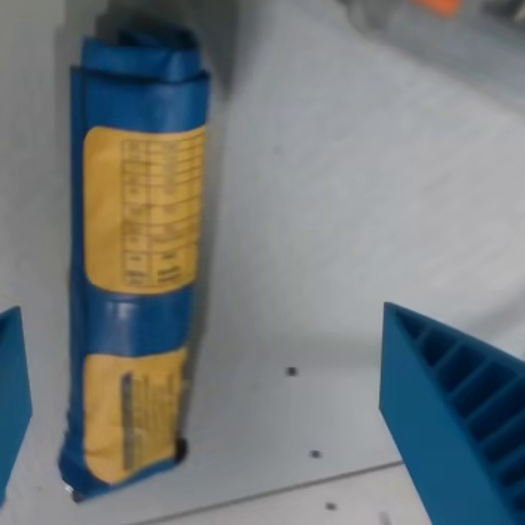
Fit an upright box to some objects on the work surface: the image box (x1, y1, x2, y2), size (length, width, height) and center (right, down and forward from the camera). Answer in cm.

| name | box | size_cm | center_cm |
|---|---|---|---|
| blue yellow rolled packet | [59, 27, 210, 498] | [14.7, 3.8, 3.2] | [-4.0, 0.4, 27.6] |

